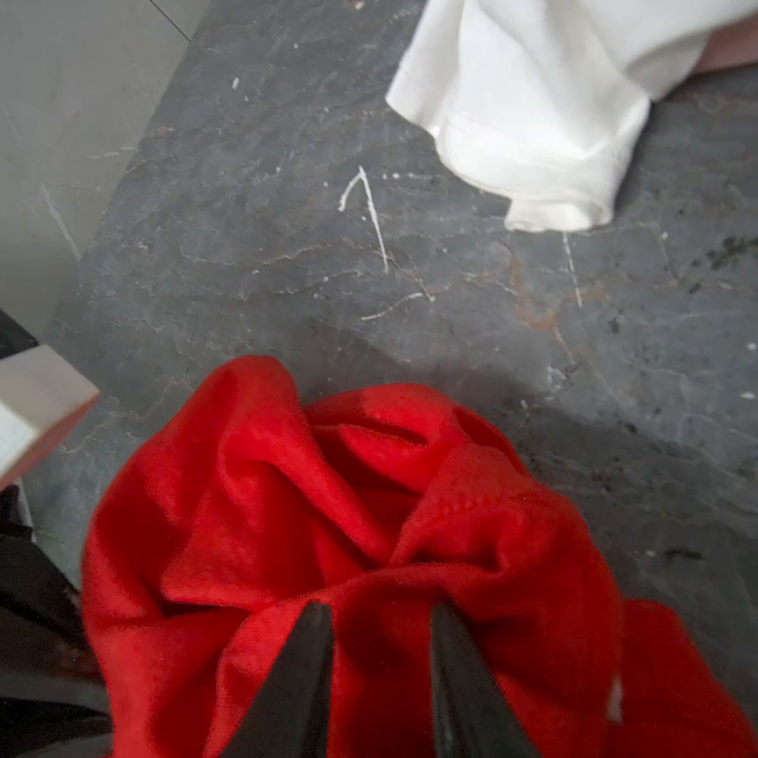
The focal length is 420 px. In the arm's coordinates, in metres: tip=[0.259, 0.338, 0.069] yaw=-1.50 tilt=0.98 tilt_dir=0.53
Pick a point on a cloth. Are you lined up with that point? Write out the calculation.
Cloth: pixel (324, 513)
Going straight down, the gripper lands at: (378, 620)
Gap right in the image: about -0.031 m
Gap up in the image: about 0.024 m
Image right, in the arm's axes = (cos(yaw), sin(yaw)) = (cos(-1.50), sin(-1.50)) = (0.071, -0.997)
Image up, in the arm's axes = (-sin(yaw), cos(yaw)) = (0.997, 0.071)
Move = gap right * image right + gap up * image up = -0.031 * (0.071, -0.997) + 0.024 * (0.997, 0.071) = (0.022, 0.033) m
Goal = tip + move = (0.259, 0.338) + (0.022, 0.033) = (0.281, 0.371) m
Length of the move = sqrt(0.022^2 + 0.033^2) = 0.040 m
Lined up (within 0.02 m)? 0.040 >= 0.02, so no
